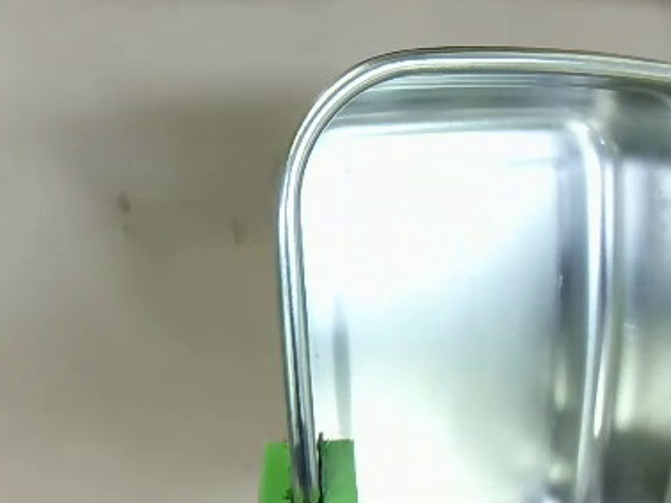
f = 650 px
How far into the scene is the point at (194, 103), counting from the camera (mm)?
approx. 313 millimetres

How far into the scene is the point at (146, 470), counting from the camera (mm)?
approx. 320 millimetres

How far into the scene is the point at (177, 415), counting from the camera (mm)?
approx. 322 millimetres

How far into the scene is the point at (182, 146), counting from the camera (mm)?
approx. 313 millimetres

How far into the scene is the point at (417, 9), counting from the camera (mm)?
approx. 341 millimetres

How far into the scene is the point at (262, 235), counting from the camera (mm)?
approx. 327 millimetres

